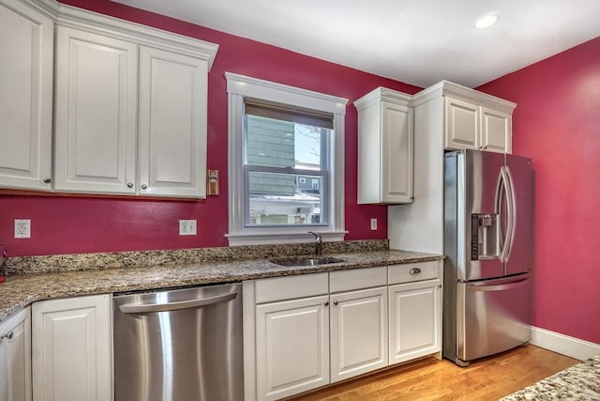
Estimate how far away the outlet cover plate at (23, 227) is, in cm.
185.4
